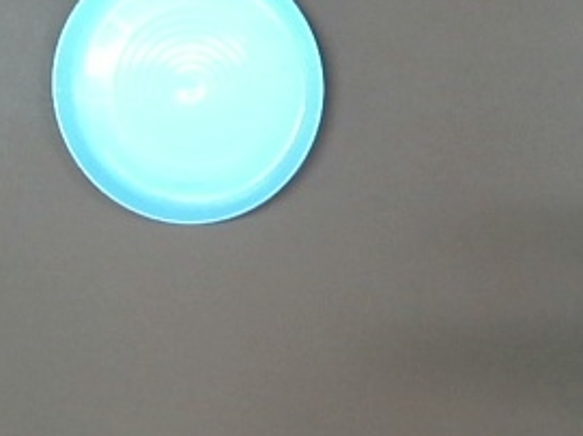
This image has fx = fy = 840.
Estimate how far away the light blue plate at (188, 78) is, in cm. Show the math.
True size ≈ 18.5 cm
Opposite edges: (54, 85), (323, 85)
Apparent size = 323 - 54 = 269 px
Distance from the camera = focal length · true size / apparent size = 840 · 18.5 / 269 = 57.8 cm
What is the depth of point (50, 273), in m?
0.607
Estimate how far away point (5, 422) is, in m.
0.625
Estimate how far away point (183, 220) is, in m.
0.584
